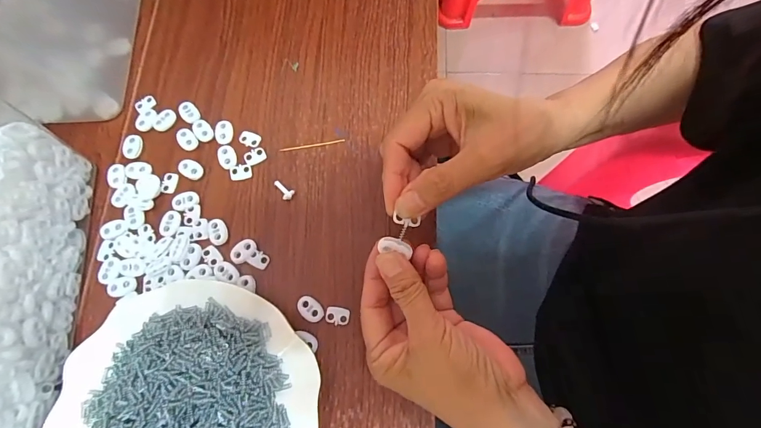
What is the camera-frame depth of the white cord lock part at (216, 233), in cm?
32.4
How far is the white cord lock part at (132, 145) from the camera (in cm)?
34.9
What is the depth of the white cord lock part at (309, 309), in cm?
30.5
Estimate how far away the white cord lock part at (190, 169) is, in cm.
34.0
